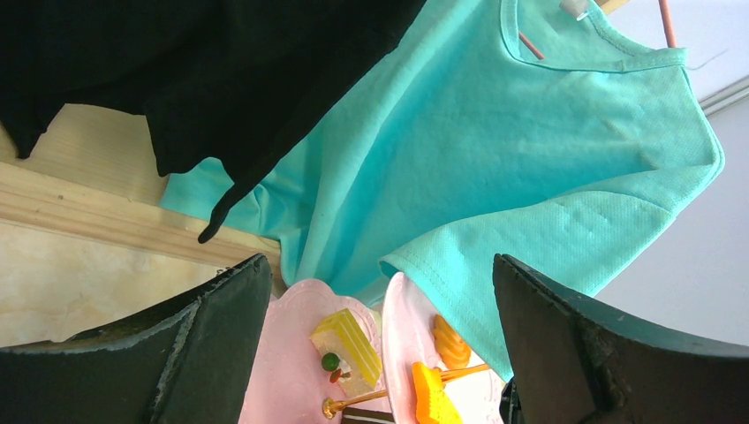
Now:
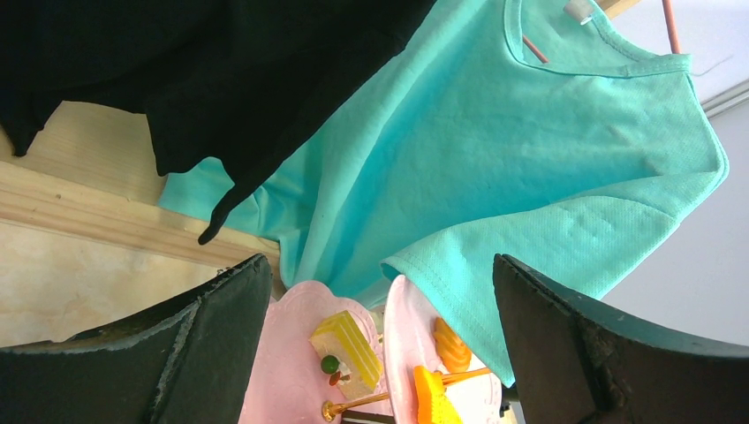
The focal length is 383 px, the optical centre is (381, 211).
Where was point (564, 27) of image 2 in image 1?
[561, 23]
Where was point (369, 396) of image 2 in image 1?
[370, 393]
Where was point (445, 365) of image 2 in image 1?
[444, 362]
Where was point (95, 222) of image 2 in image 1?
[97, 222]
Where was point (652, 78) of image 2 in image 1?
[647, 72]
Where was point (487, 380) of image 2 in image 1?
[487, 376]
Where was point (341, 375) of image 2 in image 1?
[341, 373]
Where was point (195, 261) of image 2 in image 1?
[197, 261]
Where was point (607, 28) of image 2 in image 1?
[603, 24]
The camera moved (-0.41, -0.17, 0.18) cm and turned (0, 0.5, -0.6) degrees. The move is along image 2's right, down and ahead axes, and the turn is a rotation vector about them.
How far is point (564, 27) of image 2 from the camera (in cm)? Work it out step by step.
Match in image 1: (561, 23)
Lens distortion: small
With the camera's turn undone = (561, 23) rotated by (0, -0.5, 0.6) degrees = (559, 26)
Parallax in x = 559 − 564 = -5 px, too small to triangulate
Depth ≈ 31.4 cm
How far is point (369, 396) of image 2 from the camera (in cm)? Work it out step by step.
Match in image 1: (370, 393)
Lens distortion: small
With the camera's turn undone = (370, 393) rotated by (0, -0.5, 0.6) degrees = (365, 393)
Parallax in x = 365 − 369 = -4 px, too small to triangulate
Depth ≈ 31.0 cm
